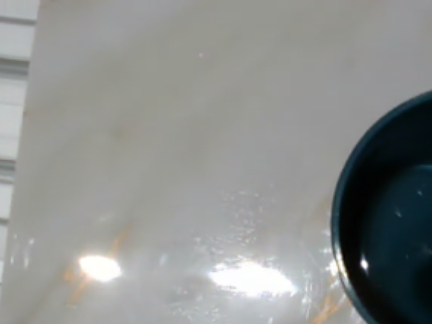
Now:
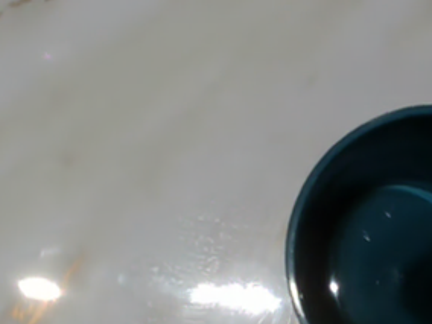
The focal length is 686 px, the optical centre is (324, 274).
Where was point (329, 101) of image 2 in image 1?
[366, 84]
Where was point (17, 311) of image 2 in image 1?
[68, 274]
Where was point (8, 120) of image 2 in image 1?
[64, 96]
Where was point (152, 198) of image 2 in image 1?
[197, 172]
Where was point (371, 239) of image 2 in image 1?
[403, 215]
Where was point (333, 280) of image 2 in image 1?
[364, 253]
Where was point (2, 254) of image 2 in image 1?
[55, 221]
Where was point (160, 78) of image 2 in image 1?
[207, 59]
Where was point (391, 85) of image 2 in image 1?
[425, 71]
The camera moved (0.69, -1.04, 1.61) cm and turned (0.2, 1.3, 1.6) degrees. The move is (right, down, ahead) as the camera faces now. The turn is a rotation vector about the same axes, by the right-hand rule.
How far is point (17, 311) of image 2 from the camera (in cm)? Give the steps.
Match in image 1: (68, 274)
Lens distortion: small
Without the rotation = (68, 274) rotated by (-0.2, -1.3, -1.6) degrees = (50, 284)
Disparity in x = 50 - 17 = 33 px
Pixels from centre = 50 - 324 = -274 px
Depth = (focal length × move right - pixels from centre × move ahead) / disparity = (686 × 0.69 - (-274) × 1.61) / 33 = (473.34 - (-441.14)) / 33 = 914.48 / 33 = 27.7 cm
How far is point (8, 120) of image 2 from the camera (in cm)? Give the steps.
Match in image 1: (64, 96)
Lens distortion: small
Without the rotation = (64, 96) rotated by (-0.2, -1.3, -1.6) degrees = (41, 105)
Disparity in x = 41 - 8 = 33 px
Pixels from centre = 41 - 324 = -283 px
Depth = (focal length × move right - pixels from centre × move ahead) / disparity = (686 × 0.69 - (-283) × 1.61) / 33 = (473.34 - (-455.63)) / 33 = 928.97 / 33 = 28.2 cm
